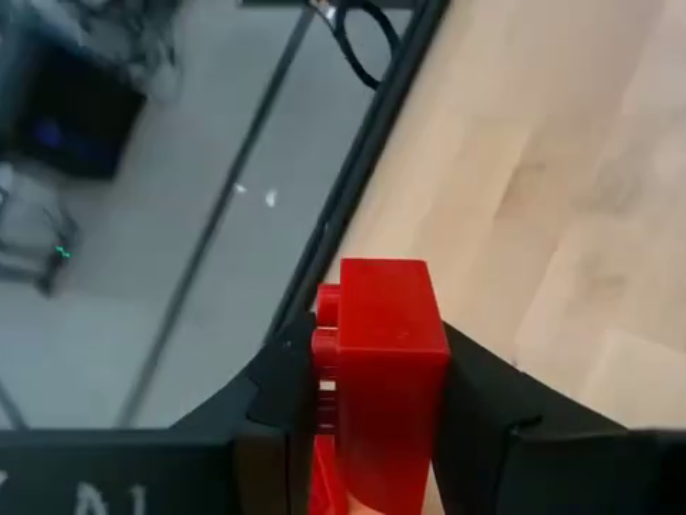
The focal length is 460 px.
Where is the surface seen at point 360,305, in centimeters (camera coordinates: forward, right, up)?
(8.9, 0.3, -0.9)

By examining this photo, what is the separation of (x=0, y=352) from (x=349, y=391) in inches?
116.83

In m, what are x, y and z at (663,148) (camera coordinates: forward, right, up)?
(0.288, 0.194, 0.066)

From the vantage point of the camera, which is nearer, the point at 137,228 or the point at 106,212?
the point at 137,228

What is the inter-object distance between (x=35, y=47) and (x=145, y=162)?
23.48 inches

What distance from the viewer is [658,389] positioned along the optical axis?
0.858 ft

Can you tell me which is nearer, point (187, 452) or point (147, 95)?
point (187, 452)

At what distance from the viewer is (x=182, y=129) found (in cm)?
196.3

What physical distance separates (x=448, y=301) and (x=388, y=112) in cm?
16.3

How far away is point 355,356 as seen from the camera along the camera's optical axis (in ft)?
0.256

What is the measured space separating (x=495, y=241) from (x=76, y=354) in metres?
2.152

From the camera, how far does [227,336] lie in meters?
1.548

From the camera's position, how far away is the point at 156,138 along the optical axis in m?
2.052

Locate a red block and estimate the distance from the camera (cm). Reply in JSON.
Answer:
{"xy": [388, 375], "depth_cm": 8.0}

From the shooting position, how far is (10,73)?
1765 millimetres

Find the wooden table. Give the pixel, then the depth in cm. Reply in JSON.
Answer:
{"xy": [603, 188], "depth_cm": 30.0}

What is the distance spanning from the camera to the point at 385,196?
381 millimetres

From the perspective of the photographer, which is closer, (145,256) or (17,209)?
(145,256)

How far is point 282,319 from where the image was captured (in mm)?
386
